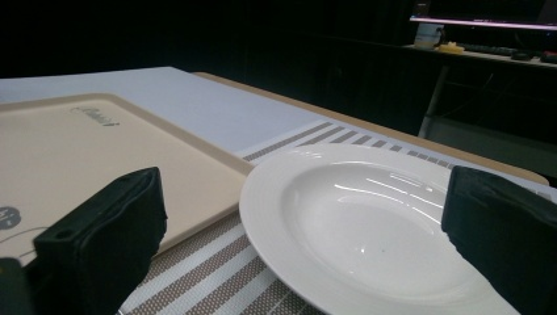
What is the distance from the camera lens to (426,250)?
20.9cm

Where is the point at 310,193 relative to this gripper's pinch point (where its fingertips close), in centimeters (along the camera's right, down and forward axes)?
(2.0, 2.6, 14.0)

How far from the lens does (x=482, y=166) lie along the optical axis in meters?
0.412

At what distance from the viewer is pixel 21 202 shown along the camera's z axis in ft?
0.738

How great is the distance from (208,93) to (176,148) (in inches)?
9.97

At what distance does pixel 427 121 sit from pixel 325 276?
1677mm

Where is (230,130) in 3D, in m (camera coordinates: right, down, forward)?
(-0.067, -0.038, 0.405)

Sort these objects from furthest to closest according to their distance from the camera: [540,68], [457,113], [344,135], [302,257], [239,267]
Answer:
1. [457,113]
2. [540,68]
3. [344,135]
4. [239,267]
5. [302,257]

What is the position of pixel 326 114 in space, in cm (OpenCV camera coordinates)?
(9.2, -8.1, 54.6)

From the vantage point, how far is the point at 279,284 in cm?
18.2

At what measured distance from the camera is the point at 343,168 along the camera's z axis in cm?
27.9

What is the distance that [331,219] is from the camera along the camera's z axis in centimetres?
23.3

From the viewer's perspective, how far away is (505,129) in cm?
143.0

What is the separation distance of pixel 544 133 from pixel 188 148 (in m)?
1.675

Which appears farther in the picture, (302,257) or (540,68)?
(540,68)

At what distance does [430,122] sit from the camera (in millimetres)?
1596

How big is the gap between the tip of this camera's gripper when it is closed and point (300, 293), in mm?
62

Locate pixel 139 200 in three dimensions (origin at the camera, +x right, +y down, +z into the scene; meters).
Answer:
(-0.036, 0.011, 0.074)

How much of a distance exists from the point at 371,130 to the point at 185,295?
1.287 feet

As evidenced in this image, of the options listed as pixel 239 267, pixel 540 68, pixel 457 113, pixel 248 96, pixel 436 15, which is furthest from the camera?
pixel 457 113

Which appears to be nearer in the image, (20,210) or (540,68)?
(20,210)

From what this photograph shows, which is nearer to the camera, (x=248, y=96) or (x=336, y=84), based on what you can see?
(x=248, y=96)

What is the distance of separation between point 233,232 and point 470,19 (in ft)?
5.397

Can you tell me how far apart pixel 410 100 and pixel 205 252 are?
178.2 centimetres

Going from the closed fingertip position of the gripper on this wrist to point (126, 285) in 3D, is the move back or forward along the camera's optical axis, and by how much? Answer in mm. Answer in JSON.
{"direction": "back", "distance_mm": 44}

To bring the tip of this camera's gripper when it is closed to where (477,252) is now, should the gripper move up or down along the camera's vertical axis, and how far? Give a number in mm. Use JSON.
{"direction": "down", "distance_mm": 19}

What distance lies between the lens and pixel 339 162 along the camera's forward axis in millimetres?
282
